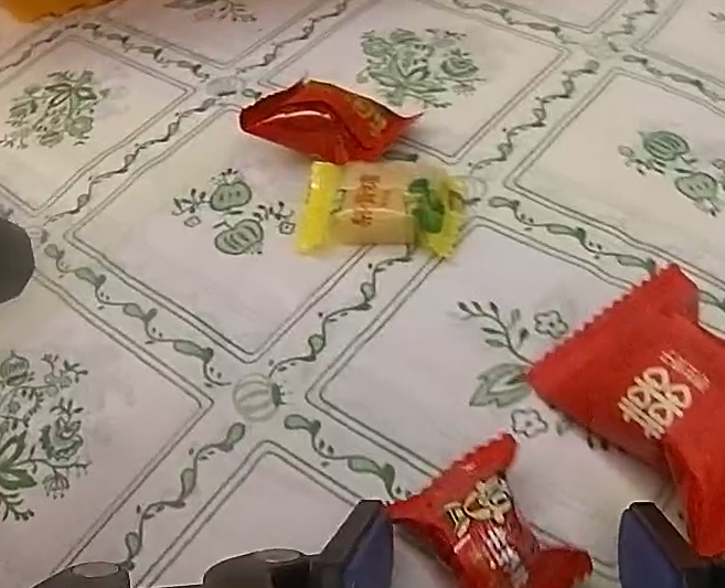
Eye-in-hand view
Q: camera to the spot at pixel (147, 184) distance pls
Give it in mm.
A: Depth: 253 millimeters.
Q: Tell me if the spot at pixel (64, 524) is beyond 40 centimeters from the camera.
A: nope
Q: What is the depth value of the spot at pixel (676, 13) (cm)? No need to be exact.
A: It's 29 centimeters away.
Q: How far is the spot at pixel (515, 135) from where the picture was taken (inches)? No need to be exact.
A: Roughly 10 inches from the viewpoint.
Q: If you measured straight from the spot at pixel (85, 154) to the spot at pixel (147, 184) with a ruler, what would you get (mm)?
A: Close to 33 millimeters.
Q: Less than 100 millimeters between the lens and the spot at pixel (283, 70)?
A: nope
